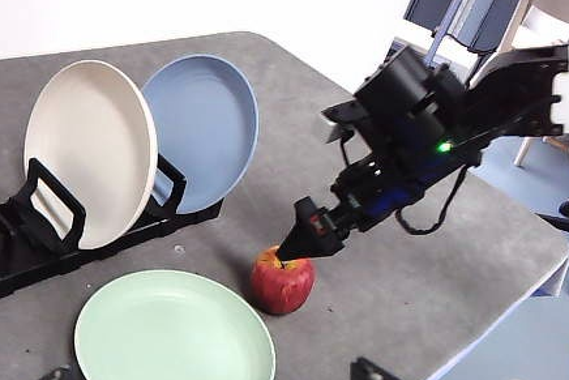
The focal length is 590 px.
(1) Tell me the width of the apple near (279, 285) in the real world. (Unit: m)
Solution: Roughly 0.066 meters.
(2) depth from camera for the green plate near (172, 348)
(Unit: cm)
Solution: Roughly 60.0 centimeters.
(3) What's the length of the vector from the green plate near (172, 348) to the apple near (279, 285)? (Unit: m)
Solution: Roughly 0.134 meters.
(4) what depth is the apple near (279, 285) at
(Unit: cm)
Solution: Roughly 63.8 centimeters.
